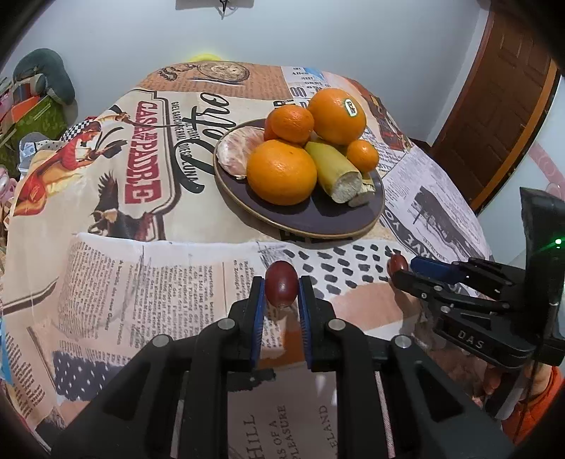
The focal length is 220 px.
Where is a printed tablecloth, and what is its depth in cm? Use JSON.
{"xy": [141, 254], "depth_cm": 14.6}
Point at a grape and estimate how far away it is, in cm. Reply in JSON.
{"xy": [281, 288], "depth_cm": 11.7}
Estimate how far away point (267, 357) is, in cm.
12.3
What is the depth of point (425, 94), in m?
1.301
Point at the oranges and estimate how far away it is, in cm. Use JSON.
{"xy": [281, 172], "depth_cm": 16.5}
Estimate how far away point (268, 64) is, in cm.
99.5
